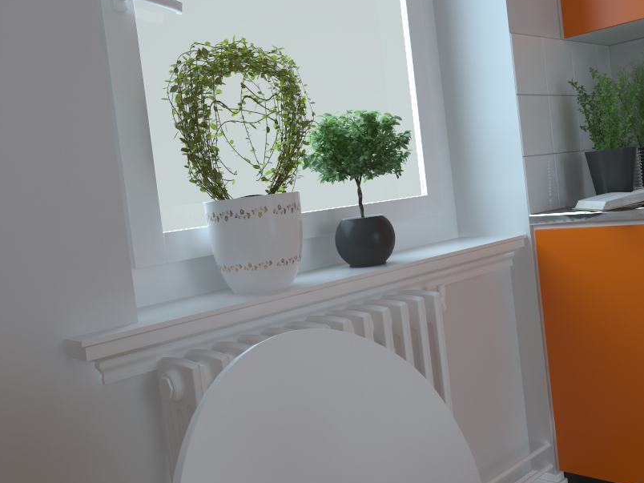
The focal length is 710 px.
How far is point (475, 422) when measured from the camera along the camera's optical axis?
6.78ft

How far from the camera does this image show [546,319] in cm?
215

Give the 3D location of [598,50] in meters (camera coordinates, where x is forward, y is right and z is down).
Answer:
(2.50, 0.98, -0.68)

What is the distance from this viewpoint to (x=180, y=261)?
1.62 metres

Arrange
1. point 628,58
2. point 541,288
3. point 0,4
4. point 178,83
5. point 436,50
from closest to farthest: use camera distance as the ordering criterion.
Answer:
point 0,4 → point 178,83 → point 541,288 → point 436,50 → point 628,58

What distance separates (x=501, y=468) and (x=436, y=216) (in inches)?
31.1

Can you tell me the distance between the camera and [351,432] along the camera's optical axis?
28.8 inches

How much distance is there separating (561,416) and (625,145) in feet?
2.80

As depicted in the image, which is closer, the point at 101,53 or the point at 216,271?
the point at 101,53

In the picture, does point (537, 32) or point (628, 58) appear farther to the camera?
point (628, 58)

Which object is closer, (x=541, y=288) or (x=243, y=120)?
(x=243, y=120)

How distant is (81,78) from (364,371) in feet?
2.68

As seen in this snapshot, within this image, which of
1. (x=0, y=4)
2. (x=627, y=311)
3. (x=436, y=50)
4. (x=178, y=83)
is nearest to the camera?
(x=0, y=4)

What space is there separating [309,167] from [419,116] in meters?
0.51

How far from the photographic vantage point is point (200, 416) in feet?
1.94

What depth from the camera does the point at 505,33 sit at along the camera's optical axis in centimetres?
212

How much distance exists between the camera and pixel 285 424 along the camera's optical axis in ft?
2.20

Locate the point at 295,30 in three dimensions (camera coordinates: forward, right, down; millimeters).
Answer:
(1861, -69, -558)

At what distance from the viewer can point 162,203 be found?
1574mm

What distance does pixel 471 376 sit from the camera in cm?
206

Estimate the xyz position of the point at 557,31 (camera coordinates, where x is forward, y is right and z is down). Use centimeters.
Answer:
(231, 78, -69)

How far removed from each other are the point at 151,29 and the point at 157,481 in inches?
37.5

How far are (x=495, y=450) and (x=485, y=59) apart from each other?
1.19 meters
